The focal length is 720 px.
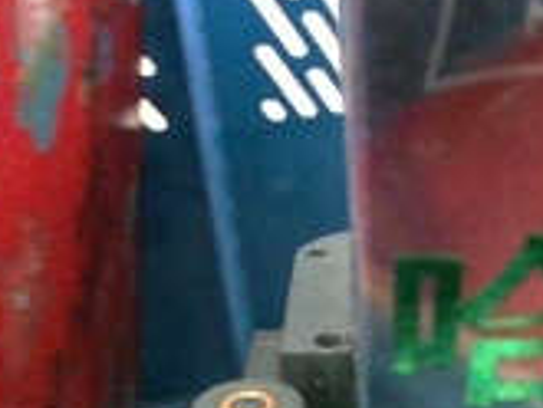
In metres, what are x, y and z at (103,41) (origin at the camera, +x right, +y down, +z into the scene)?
(-0.034, -0.033, 0.154)

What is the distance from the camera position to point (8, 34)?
84 mm

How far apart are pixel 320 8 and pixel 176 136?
64 millimetres

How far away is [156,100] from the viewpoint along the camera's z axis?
24.3 cm

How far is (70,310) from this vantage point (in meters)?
0.134

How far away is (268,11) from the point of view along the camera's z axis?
0.231 metres

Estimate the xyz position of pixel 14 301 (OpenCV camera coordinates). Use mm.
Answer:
(-33, 13, 96)

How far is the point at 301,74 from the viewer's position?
242 mm

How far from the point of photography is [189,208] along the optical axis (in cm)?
26.3

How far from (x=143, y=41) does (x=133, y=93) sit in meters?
0.021

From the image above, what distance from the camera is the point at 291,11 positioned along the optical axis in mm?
232

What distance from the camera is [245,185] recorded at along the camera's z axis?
10.31 inches

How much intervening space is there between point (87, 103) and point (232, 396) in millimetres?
78

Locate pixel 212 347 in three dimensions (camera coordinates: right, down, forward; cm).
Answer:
(-2.3, 5.9, 29.4)

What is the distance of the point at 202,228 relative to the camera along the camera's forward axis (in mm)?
268
